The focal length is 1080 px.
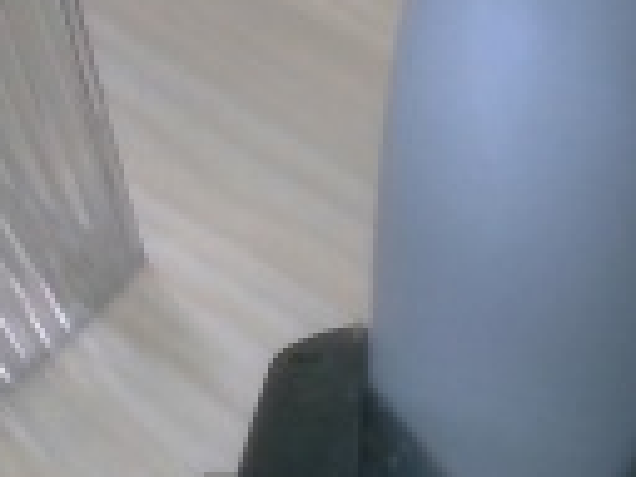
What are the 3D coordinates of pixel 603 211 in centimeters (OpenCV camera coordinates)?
(2.2, -0.2, 8.1)

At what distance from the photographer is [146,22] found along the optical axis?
0.313 metres

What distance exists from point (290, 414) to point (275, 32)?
0.761 ft

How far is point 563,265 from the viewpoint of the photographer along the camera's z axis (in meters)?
0.081

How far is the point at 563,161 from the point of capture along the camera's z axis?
80 mm

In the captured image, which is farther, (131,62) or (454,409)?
(131,62)

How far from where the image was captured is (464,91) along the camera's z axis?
82 mm

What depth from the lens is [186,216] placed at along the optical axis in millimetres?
275

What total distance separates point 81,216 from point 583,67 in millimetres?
164

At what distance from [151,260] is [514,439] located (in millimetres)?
193

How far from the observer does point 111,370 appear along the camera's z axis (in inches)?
9.94

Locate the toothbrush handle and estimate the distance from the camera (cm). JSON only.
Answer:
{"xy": [524, 196], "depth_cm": 8.1}

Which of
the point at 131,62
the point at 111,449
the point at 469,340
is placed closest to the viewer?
the point at 469,340

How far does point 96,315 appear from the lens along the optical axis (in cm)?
25.9

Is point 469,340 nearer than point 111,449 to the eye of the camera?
Yes

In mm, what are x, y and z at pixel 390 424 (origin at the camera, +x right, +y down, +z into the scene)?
(6, 16, 89)

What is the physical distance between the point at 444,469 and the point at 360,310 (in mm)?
169

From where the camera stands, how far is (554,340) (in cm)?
8.2
